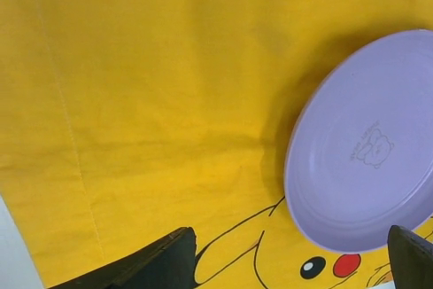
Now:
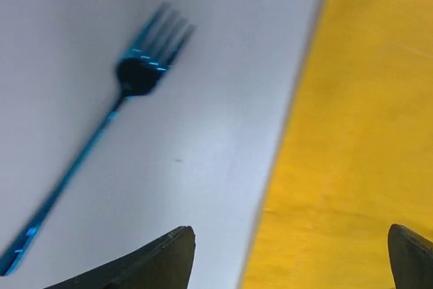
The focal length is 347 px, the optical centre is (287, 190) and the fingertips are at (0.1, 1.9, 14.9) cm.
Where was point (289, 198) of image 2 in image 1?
[24, 144]
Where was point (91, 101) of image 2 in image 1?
out of view
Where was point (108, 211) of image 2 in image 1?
out of view
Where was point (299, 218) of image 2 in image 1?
[53, 166]
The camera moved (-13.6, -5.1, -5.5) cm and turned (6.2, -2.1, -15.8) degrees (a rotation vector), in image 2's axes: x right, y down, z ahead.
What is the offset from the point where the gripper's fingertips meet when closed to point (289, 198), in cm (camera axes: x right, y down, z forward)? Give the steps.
Same point in image 1: (24, 144)
Lens distortion: small
Corrected for the turn = (24, 144) rotated by (-6.2, 2.1, 15.8) degrees = (64, 117)
Disparity in x = 64 - 289 = -225 px
Pixels from centre = 64 - 287 = -223 px
Depth = (focal length * move right - pixels from centre * move ahead) / disparity = (347 * (-13.6) - (-223) * (-5.5)) / (-225) = (-4719.2 - 1226.5) / (-225) = -5945.7 / (-225) = 26.4 cm
Right of the camera = (x - centre x) * depth / focal length = (289 - 287) * 26.4 / 347 = 0.2 cm
Down from the camera = (y - centre y) * depth / focal length = (198 - 190) * 26.4 / 347 = 0.6 cm
From the fingertips = (right, down, depth) - fingertips = (0.2, 0.6, 26.4) - (0.1, 1.9, 14.9) = (0.1, -1.3, 11.5) cm
Is that point where the fingertips would close? no
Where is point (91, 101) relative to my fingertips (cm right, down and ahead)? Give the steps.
Same point in image 1: out of view, so can't triangulate
Estimated depth ~ 19.7 cm
Right of the camera ~ -11.3 cm
Down from the camera ~ -5.1 cm
From the fingertips = (right, down, depth) - fingertips = (-11.3, -5.1, 19.7) - (0.1, 1.9, 14.9) = (-11.4, -7.0, 4.8) cm
Is that point where the fingertips would close? no
